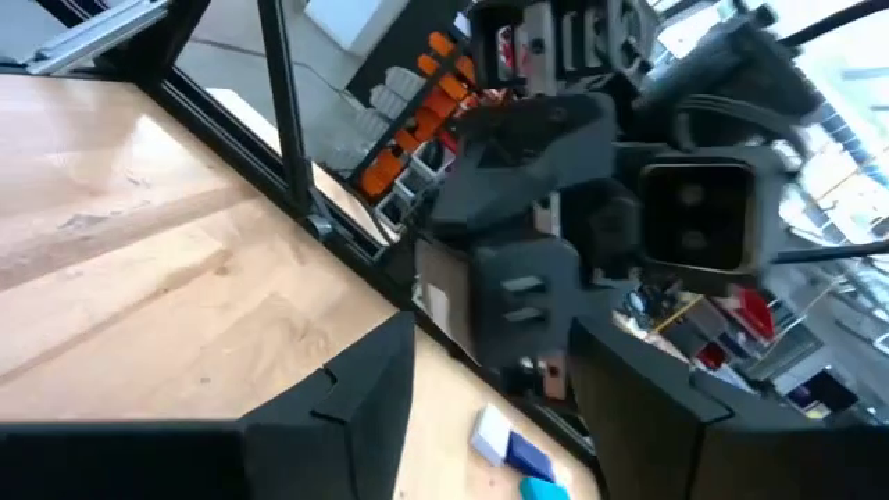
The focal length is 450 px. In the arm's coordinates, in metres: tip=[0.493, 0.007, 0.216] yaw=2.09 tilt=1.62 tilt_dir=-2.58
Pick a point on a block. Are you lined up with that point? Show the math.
Block: at (491, 434)
Where the gripper would land, going straight down: below the picture
Error right in the picture ≈ 0.193 m
Error up in the picture ≈ 0.277 m
Picture right, in the arm's axes = (cos(yaw), sin(yaw)) = (cos(2.09), sin(2.09)) = (-0.496, 0.868)
Picture up, in the arm's axes = (-sin(yaw), cos(yaw)) = (-0.868, -0.496)
Move = error right * picture right + error up * picture up = 0.193 * (-0.496, 0.868) + 0.277 * (-0.868, -0.496) = (-0.336, 0.030) m
Target = tip + move = (0.493, 0.007) + (-0.336, 0.030) = (0.157, 0.037) m
Length of the move = sqrt((-0.336)^2 + 0.030^2) = 0.337 m
Lined up (within 0.02 m)? 0.337 >= 0.02, so no
